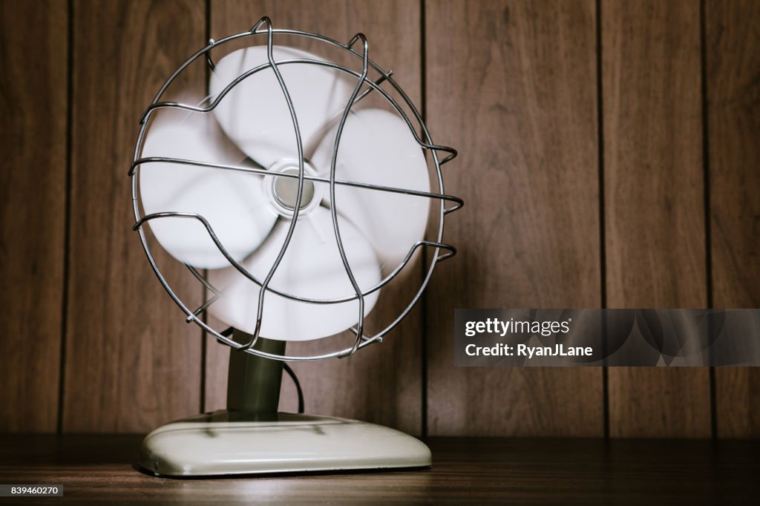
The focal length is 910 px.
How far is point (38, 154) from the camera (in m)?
1.009
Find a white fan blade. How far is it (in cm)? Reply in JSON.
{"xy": [301, 280], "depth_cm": 69.8}
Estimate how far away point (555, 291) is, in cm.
99.9
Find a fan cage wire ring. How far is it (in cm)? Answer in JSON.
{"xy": [333, 182], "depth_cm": 66.9}
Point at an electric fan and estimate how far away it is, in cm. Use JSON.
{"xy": [286, 238], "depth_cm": 67.6}
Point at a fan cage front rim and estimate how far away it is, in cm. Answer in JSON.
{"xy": [401, 113], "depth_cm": 74.4}
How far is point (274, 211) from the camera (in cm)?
69.9
